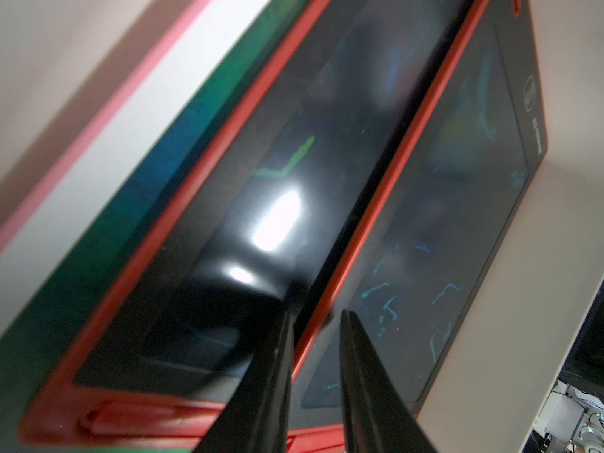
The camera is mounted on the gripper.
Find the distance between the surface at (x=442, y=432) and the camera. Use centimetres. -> 19.6 centimeters
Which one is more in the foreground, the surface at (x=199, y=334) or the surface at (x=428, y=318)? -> the surface at (x=199, y=334)
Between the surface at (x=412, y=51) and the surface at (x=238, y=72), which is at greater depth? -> the surface at (x=412, y=51)
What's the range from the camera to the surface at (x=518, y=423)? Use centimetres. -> 17.7 centimeters
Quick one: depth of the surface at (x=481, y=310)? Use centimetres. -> 20.8 centimeters
